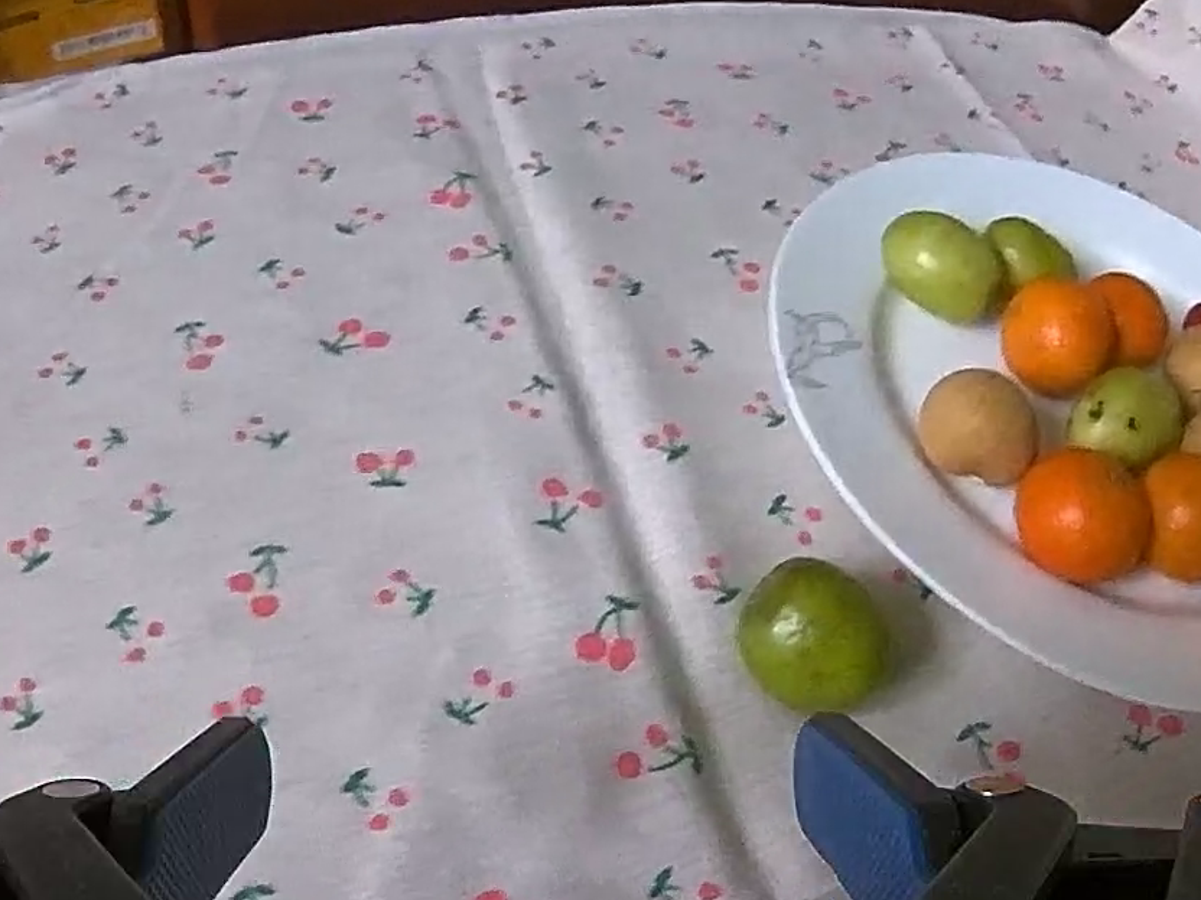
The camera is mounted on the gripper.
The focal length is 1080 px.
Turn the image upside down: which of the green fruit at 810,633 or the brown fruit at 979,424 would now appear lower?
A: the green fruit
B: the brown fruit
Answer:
B: the brown fruit
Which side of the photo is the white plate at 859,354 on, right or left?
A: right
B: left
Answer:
A: right
